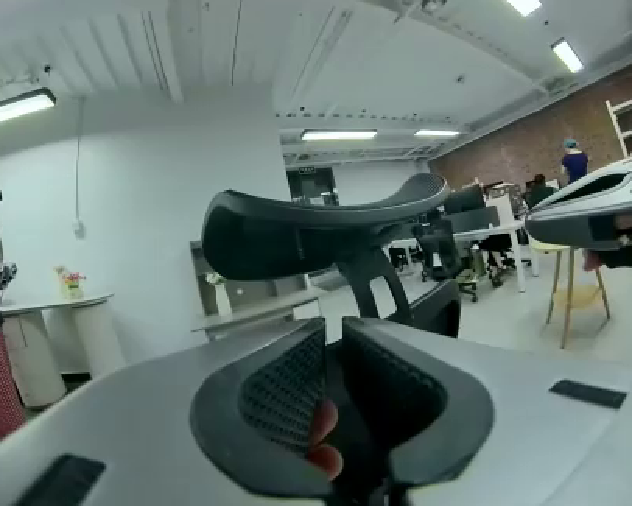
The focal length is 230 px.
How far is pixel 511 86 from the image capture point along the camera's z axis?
99.79 inches

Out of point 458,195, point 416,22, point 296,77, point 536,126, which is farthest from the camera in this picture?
point 536,126

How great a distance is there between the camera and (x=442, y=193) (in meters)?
0.242

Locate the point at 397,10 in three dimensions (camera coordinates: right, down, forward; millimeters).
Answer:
(602, -1856, 1148)

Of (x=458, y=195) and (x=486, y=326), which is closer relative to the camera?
(x=486, y=326)

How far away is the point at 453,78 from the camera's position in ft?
7.790

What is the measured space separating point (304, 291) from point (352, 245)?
5.905 feet

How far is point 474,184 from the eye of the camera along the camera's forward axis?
2286 millimetres

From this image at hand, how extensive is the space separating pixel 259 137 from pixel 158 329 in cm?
190.3

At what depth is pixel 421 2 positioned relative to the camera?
956mm

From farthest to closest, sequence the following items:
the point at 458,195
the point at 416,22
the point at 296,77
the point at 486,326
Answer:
1. the point at 458,195
2. the point at 296,77
3. the point at 486,326
4. the point at 416,22

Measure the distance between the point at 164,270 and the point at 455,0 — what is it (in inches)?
134.80

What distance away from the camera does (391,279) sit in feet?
0.877

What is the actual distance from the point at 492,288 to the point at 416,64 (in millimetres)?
2891

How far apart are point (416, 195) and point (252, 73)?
249.8 cm

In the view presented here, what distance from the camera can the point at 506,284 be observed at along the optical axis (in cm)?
237.3

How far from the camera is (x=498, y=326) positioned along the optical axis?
5.531 feet

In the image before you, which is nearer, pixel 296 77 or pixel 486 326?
pixel 486 326

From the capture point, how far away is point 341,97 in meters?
2.614

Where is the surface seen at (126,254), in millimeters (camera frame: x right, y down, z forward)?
(-1538, 69, 1685)

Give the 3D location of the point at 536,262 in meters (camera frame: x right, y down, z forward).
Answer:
(2.770, 0.246, 2.292)

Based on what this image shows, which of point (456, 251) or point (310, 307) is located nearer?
point (310, 307)

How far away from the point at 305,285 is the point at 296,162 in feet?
9.011
